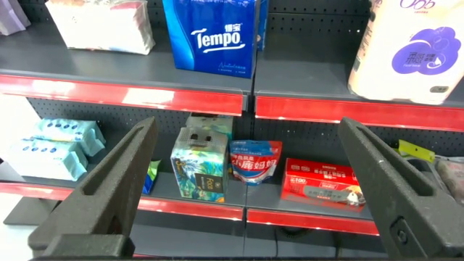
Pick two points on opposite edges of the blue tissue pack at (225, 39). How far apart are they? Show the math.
Physical size ≈ 15.9 cm
Endpoints: (170, 39), (256, 39)
Size in pixels = 256 − 170 = 86 px
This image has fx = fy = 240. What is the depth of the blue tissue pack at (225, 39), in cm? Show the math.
Distance from the camera = focal length × physical size / size in pixels = 240 × 15.9 / 86 = 44.4 cm
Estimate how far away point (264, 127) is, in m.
0.813
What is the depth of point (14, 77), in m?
0.466
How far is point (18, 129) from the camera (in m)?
0.898
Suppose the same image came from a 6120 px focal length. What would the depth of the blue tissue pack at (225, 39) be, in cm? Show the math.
Distance from the camera = focal length × physical size / size in pixels = 6120 × 15.9 / 86 = 1131.5 cm
